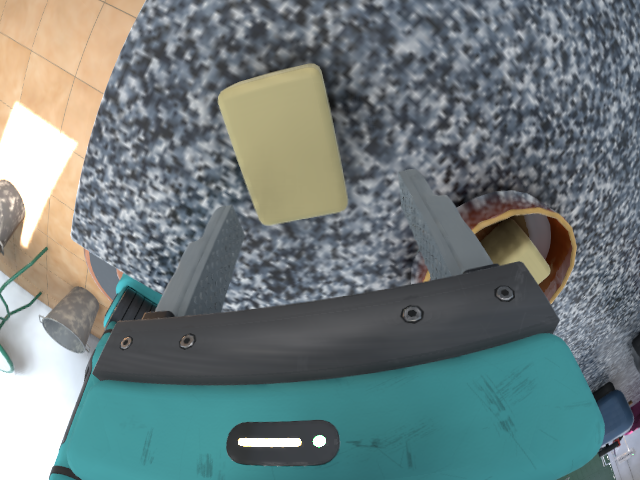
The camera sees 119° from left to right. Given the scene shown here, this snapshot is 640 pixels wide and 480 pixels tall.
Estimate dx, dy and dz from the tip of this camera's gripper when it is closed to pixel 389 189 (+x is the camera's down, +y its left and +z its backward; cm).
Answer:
(-1.8, -5.1, -6.1)

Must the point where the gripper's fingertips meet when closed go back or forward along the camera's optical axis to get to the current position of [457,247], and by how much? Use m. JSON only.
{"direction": "back", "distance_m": 0.063}

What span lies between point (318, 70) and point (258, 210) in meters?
0.09

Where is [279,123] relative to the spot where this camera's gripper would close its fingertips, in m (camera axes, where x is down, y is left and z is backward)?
(-0.041, 0.019, 0.005)

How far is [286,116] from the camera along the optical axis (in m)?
0.14

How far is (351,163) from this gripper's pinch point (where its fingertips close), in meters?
0.06

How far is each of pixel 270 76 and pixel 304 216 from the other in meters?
0.08

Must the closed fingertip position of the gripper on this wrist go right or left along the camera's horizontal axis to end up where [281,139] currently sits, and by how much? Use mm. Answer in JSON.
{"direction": "left", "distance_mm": 18}

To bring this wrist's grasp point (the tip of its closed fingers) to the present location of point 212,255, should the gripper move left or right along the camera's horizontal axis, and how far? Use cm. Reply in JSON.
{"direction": "left", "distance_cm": 4.2}

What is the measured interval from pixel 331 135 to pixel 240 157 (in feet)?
0.16

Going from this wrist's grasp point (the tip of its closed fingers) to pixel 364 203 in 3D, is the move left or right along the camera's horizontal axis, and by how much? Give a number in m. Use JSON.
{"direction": "right", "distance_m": 0.033}

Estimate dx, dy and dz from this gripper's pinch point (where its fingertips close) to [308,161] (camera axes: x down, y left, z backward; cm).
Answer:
(-2.4, 0.4, -0.7)

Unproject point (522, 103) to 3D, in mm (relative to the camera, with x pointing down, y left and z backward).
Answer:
(-95, -142, -169)

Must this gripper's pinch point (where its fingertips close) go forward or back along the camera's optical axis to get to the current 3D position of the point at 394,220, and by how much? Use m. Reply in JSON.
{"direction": "forward", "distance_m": 0.076}

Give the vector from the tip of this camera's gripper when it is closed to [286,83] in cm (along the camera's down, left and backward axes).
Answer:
(-5.7, 1.4, 1.7)

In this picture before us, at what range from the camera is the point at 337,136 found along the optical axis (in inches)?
7.49

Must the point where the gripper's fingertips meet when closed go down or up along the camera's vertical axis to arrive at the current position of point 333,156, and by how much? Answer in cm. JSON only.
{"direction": "up", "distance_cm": 2.6}

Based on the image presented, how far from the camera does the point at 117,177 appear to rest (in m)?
0.20

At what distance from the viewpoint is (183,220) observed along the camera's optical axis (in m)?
0.23

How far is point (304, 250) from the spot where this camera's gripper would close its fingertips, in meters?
0.10
